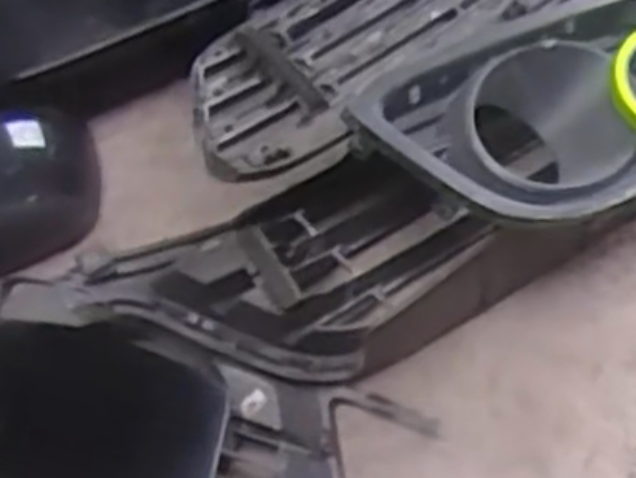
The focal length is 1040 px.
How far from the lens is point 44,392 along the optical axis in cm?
75.2

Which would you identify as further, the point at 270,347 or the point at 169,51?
the point at 169,51

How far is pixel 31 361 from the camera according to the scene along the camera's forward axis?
30.07 inches

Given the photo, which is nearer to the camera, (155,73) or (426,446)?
(426,446)

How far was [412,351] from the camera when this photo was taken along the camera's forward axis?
807 millimetres

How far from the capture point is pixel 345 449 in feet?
2.652

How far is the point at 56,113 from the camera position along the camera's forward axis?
0.845m

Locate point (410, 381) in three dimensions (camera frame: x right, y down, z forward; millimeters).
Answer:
(72, 110, 813)

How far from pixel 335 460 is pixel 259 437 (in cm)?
5.9

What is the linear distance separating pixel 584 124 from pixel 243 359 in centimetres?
31.3

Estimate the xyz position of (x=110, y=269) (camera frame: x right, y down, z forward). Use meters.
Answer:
(-0.151, 0.022, 0.771)

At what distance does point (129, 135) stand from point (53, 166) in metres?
0.080

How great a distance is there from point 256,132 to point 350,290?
13.8 cm

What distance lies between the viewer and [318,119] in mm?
753

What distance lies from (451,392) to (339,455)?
0.098 m

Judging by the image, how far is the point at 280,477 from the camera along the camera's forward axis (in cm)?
77.6

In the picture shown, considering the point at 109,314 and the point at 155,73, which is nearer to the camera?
the point at 109,314

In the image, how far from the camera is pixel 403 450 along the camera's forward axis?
805 mm

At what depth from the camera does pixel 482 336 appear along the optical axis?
0.823 m

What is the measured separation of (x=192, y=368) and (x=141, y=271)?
80 mm

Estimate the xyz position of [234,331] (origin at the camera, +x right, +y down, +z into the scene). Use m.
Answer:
(-0.062, 0.069, 0.783)
